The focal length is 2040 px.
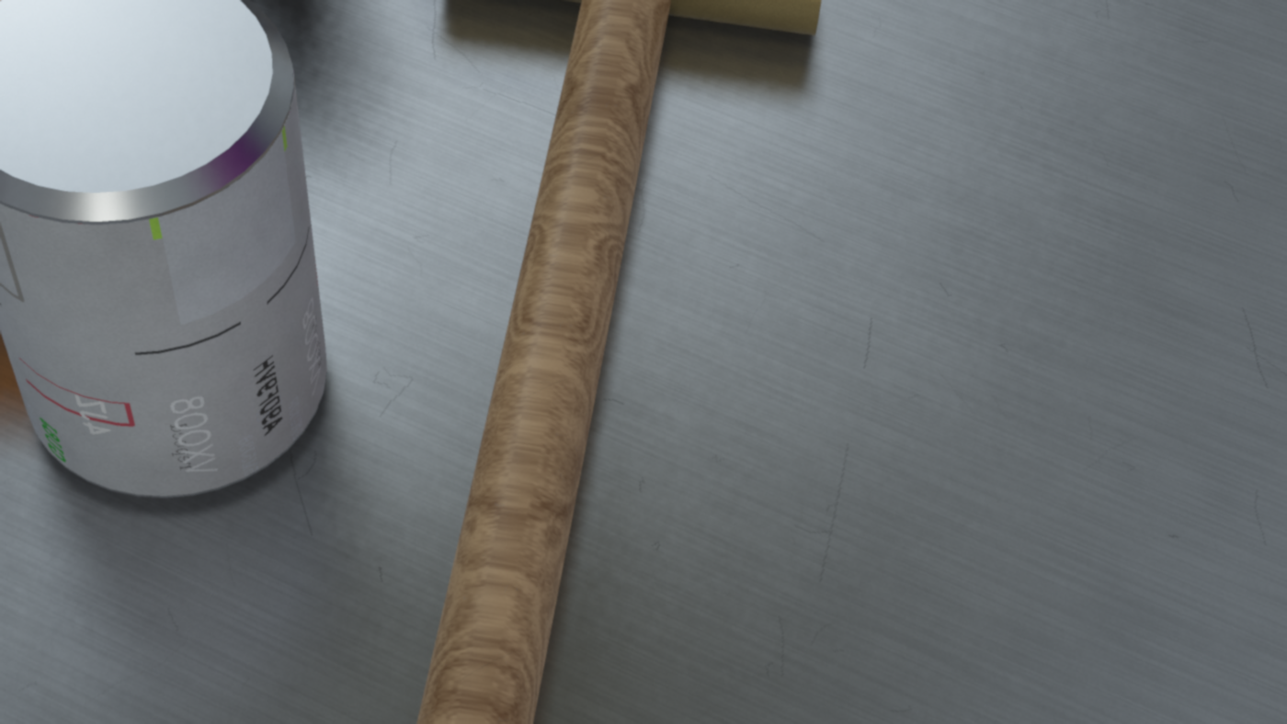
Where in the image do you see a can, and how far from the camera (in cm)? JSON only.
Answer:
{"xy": [156, 240], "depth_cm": 41.3}

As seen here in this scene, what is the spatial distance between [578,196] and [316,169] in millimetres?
81

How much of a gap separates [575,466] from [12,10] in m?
0.161

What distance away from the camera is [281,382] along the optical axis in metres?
0.477

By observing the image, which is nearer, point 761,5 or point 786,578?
point 786,578

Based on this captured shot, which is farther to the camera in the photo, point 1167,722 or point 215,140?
point 1167,722

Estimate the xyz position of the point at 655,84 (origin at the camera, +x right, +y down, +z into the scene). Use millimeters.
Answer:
(4, -79, 583)

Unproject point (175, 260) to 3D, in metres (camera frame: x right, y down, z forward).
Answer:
(-0.096, -0.021, 0.420)

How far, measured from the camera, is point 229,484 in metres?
0.490

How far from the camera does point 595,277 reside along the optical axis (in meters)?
0.510

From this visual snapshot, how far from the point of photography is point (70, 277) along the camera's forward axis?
421 millimetres

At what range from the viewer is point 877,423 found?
51.7 cm

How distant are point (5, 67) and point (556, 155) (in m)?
0.157

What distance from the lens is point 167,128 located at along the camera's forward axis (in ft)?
1.364

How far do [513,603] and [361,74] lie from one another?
192mm

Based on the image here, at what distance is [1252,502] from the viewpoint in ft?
1.670

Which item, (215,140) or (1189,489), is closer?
(215,140)

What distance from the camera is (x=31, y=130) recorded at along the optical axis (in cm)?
41.3
